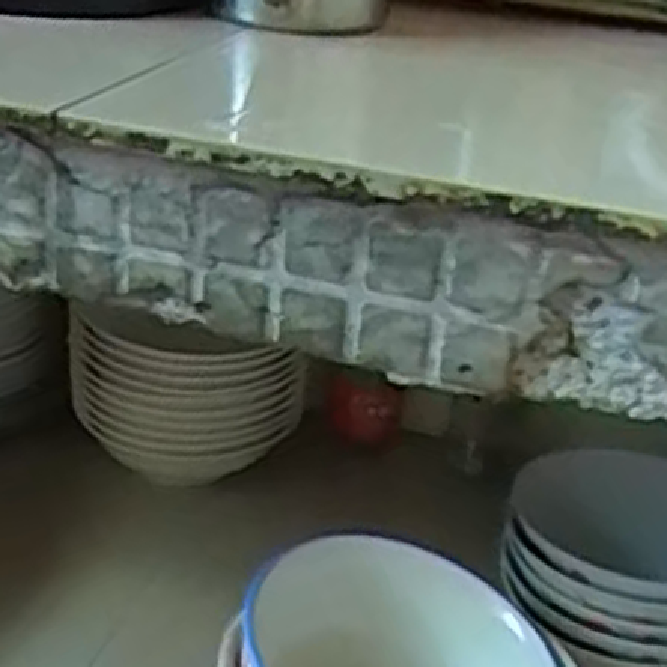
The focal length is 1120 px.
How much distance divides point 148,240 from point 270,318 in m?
0.049

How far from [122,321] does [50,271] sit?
33.8 centimetres

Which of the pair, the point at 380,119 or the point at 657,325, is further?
the point at 380,119

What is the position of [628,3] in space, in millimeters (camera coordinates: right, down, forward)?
(149, -166, 565)

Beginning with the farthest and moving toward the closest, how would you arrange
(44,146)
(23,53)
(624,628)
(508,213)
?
(624,628)
(23,53)
(44,146)
(508,213)

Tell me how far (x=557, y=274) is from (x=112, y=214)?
0.485 ft

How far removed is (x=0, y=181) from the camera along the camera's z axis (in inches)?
14.97

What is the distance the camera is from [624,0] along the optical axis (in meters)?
0.565

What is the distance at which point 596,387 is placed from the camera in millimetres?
353

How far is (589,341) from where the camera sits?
348 millimetres

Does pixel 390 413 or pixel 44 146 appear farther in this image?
pixel 390 413

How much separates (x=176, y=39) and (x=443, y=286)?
0.753 feet

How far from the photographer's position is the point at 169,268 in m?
0.377

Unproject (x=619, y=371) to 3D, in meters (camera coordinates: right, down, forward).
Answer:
(0.089, 0.012, 0.349)

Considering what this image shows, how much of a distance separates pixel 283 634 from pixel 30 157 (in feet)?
0.897

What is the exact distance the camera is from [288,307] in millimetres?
365

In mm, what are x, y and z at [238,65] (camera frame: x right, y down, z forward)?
(-43, -122, 509)

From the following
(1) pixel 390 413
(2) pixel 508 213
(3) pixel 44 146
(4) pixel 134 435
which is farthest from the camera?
(1) pixel 390 413

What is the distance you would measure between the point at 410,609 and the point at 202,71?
28.1cm

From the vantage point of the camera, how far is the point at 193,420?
795 millimetres

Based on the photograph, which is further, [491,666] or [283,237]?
[491,666]

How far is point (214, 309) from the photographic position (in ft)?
1.227

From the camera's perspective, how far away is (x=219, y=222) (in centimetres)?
36.3
